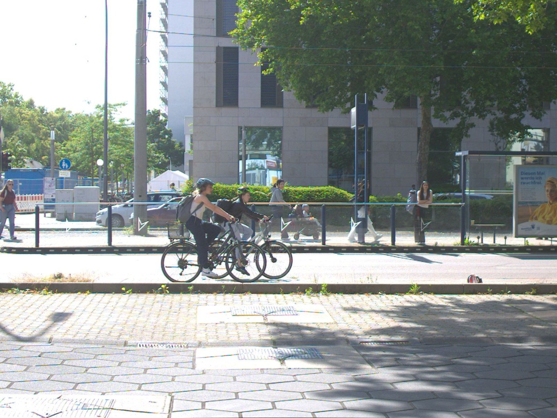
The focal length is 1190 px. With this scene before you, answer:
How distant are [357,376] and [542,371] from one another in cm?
162

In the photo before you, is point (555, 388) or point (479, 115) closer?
point (555, 388)

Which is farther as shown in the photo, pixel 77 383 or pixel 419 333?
pixel 419 333

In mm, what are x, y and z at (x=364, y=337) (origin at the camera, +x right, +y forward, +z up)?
(903, 12531, -1337)

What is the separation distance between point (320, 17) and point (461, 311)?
4239cm

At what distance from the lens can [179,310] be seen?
47.5 ft

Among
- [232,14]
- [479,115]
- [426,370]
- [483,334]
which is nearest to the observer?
[426,370]

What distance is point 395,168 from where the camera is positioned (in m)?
66.7

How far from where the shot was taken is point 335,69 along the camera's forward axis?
169 ft

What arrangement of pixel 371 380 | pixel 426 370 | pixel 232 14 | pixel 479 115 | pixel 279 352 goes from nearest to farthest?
pixel 371 380
pixel 426 370
pixel 279 352
pixel 479 115
pixel 232 14

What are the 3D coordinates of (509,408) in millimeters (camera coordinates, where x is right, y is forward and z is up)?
(1679, 8651, -1433)

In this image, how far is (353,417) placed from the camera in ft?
27.0

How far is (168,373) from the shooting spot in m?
10.1

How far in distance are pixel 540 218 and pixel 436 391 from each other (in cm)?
2196

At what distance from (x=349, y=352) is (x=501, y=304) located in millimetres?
4274

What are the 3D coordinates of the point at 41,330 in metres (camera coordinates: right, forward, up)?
(-2.52, 12.72, -1.29)

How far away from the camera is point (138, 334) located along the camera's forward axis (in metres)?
12.6

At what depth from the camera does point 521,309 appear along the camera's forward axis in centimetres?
1482

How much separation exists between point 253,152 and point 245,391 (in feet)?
173

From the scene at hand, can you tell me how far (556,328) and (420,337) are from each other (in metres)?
1.72

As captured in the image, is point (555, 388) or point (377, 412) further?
point (555, 388)

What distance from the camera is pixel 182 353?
11640 millimetres

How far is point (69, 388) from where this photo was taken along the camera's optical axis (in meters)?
9.28
